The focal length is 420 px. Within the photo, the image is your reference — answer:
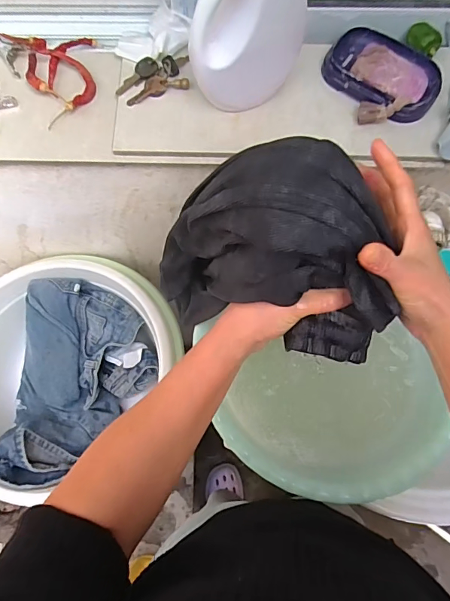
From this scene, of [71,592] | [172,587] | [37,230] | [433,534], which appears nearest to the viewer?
[71,592]

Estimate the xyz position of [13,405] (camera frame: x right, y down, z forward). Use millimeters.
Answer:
(-407, 202, 806)

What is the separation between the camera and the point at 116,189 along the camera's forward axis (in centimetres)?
59.9

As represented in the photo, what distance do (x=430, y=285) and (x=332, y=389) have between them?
0.996 ft

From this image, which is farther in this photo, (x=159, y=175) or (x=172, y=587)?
(x=159, y=175)

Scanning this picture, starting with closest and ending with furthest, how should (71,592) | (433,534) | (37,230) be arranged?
(71,592) → (37,230) → (433,534)

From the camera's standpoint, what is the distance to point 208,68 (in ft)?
1.504

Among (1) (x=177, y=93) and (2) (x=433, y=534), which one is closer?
(1) (x=177, y=93)

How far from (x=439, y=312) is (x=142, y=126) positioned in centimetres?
41.5

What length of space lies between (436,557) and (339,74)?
1.352 m

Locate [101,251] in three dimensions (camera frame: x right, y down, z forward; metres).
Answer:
(-0.225, -0.089, 0.764)

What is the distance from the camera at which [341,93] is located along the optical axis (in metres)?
0.543

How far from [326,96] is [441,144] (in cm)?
15.6

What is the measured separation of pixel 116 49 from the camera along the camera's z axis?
1.861 feet

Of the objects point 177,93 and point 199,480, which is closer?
point 177,93

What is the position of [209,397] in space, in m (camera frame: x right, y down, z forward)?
(-0.013, 0.081, 0.349)

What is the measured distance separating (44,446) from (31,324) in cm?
22.3

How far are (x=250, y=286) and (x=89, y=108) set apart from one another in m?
0.368

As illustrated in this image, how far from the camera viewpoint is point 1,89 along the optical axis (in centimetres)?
54.6

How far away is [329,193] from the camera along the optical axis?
0.296 m

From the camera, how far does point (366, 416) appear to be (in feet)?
1.889

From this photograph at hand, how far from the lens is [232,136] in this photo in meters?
0.528

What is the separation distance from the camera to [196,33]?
1.430 ft
